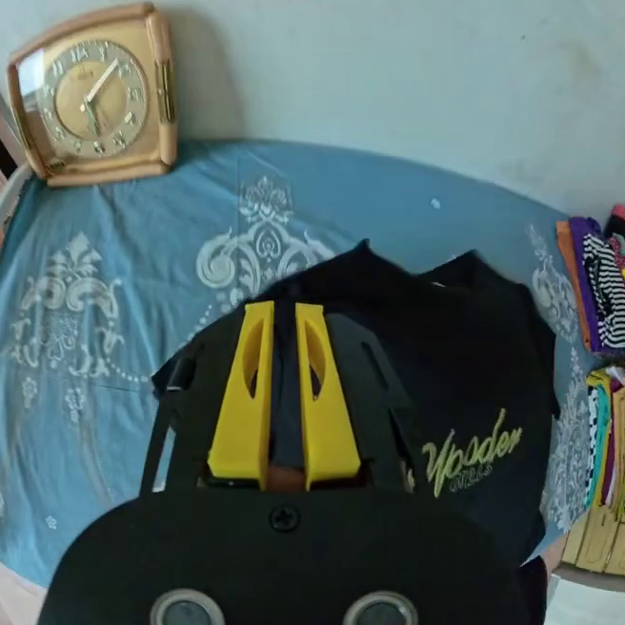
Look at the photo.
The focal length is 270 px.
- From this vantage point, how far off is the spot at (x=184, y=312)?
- 24.4 inches.
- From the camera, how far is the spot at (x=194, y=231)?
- 27.6 inches.
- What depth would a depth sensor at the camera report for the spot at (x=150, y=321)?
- 23.4 inches.
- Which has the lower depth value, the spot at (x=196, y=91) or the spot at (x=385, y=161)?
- The spot at (x=196, y=91).
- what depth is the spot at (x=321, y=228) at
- 30.3 inches.
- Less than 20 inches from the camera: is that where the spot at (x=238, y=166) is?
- No.
